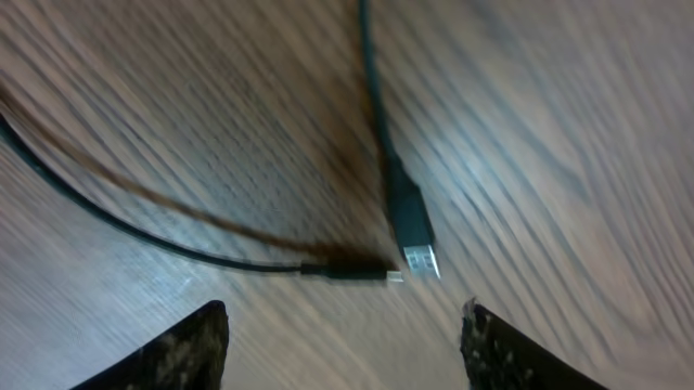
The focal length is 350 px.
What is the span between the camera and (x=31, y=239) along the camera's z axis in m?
0.145

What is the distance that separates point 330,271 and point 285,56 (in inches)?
3.42

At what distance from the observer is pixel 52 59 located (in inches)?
4.84

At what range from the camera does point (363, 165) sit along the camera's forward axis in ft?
0.449

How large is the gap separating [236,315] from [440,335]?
9.4 cm

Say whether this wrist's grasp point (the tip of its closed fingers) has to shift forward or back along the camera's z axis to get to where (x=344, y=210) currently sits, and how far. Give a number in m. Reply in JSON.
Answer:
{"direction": "forward", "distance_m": 0.048}

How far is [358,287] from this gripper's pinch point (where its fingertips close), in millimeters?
60

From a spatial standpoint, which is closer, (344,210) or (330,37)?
(330,37)

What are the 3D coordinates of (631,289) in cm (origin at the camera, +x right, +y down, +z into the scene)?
(12.8, 4.3, 15.7)

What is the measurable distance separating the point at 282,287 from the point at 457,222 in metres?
0.080

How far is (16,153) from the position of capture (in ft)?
0.437

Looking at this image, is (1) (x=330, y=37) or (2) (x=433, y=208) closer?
(1) (x=330, y=37)

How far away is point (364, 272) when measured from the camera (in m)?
0.151

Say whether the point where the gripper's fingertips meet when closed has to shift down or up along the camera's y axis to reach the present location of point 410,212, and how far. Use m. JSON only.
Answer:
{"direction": "up", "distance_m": 0.027}

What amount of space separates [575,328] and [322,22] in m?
0.174

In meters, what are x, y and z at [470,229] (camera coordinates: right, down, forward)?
(0.051, 0.014, 0.147)

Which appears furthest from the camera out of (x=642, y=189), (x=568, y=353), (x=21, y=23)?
(x=568, y=353)

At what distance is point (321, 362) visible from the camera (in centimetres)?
16.7

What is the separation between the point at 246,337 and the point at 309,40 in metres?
0.130

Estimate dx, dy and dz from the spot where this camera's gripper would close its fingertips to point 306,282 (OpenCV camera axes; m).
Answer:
(-0.017, 0.004, 0.058)

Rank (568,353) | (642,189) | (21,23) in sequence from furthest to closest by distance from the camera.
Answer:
(568,353), (642,189), (21,23)

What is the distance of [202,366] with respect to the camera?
0.265 ft

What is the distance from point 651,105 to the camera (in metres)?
0.131

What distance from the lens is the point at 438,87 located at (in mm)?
128

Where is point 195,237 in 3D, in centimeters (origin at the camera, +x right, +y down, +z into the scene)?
(-6.3, 1.7, 14.6)

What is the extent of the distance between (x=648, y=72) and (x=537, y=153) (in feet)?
0.155

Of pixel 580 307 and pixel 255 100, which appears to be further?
pixel 580 307
